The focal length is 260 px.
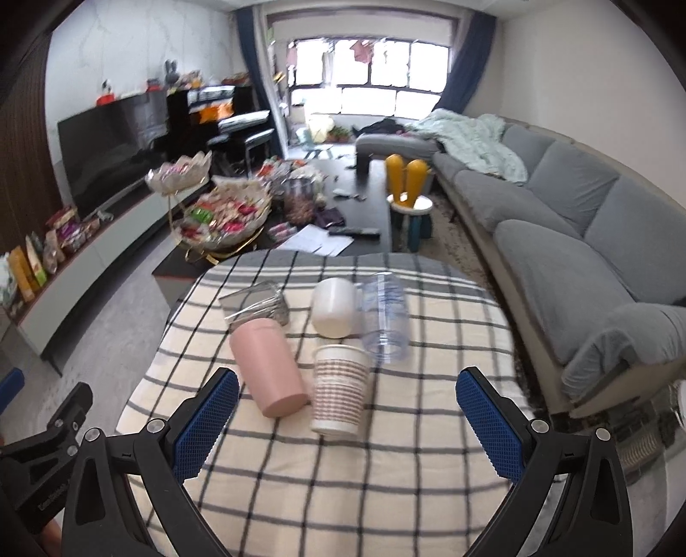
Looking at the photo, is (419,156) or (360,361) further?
(419,156)

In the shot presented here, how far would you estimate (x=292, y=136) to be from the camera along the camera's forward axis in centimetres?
339.8

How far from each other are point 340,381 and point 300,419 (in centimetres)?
7.9

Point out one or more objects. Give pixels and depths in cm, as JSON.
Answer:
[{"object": "white mug", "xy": [334, 306], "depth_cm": 35.1}, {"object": "grey upholstered sofa", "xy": [557, 223], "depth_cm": 100.1}, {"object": "checked tablecloth", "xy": [343, 493], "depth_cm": 22.1}, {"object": "paper cup", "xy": [338, 390], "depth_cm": 26.0}, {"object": "dark coffee table", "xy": [364, 202], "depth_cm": 97.3}, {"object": "pink tumbler", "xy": [268, 369], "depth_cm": 27.5}]

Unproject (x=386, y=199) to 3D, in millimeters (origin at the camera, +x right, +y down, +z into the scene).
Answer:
(160, -385, 1010)

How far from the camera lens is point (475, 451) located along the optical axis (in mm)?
249

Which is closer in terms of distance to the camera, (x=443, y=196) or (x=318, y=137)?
(x=443, y=196)

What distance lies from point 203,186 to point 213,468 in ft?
7.54

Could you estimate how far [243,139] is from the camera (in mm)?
2100

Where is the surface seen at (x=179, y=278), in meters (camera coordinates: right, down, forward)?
(-0.458, -0.046, 0.618)

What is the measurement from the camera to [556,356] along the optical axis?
0.56 meters

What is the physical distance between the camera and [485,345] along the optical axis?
0.37 meters

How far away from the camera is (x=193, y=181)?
535 mm

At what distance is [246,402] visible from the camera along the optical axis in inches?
11.75

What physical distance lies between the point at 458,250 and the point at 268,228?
3.731 feet

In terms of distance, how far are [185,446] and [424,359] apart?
0.34m

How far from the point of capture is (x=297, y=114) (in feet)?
11.99

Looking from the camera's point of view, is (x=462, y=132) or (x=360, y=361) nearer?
(x=360, y=361)
